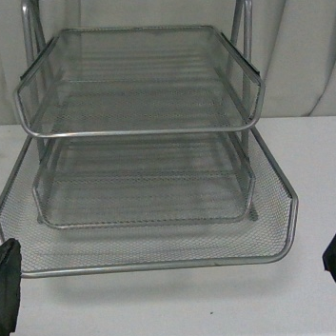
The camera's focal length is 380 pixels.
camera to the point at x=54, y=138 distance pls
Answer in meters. Roughly 0.376 m.
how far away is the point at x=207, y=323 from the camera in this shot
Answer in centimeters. About 38.4 cm.
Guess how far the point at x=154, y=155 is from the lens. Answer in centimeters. Depth: 63.7 cm.
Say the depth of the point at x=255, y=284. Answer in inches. Depth: 16.8 in.
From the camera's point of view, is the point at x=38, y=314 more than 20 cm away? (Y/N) Y.
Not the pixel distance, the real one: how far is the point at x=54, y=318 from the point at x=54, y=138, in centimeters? Approximately 18.2 cm.
